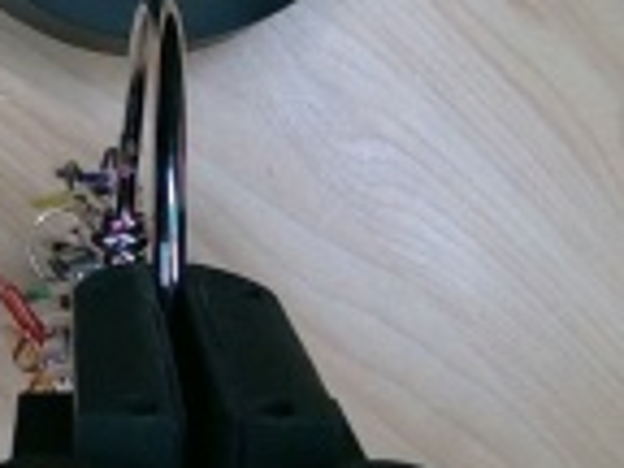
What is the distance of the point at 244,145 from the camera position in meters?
0.315

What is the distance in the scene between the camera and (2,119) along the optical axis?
0.937ft

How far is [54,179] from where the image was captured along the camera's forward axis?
29.3 cm

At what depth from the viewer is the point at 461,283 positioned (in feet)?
1.134

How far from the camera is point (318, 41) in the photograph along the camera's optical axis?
324mm

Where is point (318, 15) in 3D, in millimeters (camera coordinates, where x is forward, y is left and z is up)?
(324, 0, 71)

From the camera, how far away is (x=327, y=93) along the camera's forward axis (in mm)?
326

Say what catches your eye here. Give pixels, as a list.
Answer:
- ring (162, 114)
- keys (49, 279)

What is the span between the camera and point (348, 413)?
1.085 ft

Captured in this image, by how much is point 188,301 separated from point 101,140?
7.77 inches

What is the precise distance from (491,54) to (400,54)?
0.033 metres

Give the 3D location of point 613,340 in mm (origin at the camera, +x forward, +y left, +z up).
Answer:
(368, -104, -39)

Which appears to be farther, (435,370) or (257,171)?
(435,370)

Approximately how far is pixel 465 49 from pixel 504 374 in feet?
0.371

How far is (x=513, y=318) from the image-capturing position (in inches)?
13.92

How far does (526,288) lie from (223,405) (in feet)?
0.930

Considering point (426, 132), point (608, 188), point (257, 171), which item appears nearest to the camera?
point (257, 171)
